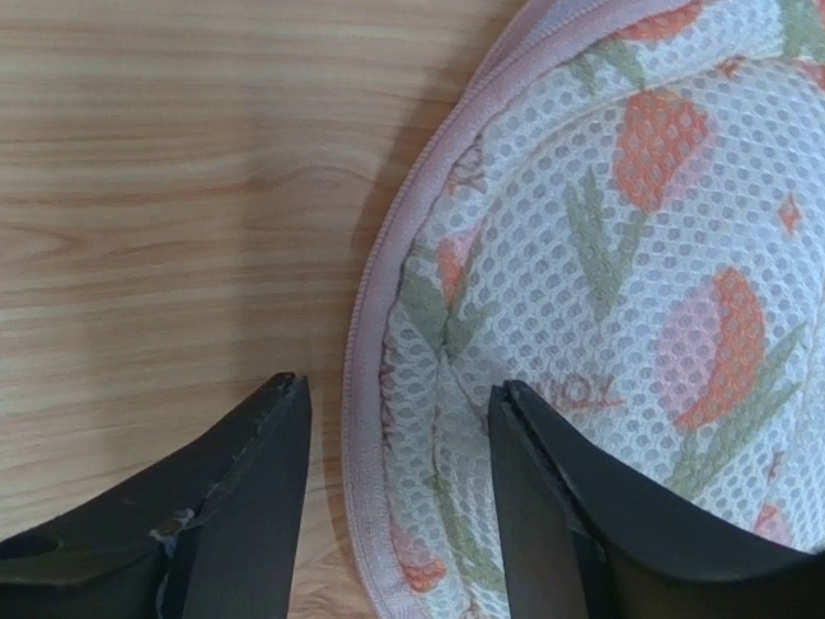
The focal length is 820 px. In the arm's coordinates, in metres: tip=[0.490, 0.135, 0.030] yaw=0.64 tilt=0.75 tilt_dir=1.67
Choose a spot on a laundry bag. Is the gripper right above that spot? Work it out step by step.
Laundry bag: at (818, 229)
Going straight down, the gripper lands at: (392, 398)
Error right in the image ≈ 0.091 m
Error up in the image ≈ 0.026 m
Image right, in the arm's axes = (cos(yaw), sin(yaw)) = (cos(0.64), sin(0.64)) = (0.802, 0.597)
Image up, in the arm's axes = (-sin(yaw), cos(yaw)) = (-0.597, 0.802)
Move = error right × image right + error up × image up = 0.091 × (0.802, 0.597) + 0.026 × (-0.597, 0.802) = (0.057, 0.075) m
Target = tip + move = (0.490, 0.135) + (0.057, 0.075) = (0.547, 0.210) m
Length of the move = √(0.057² + 0.075²) = 0.094 m
Lined up (within 0.02 m)? 0.094 ≥ 0.02, so no
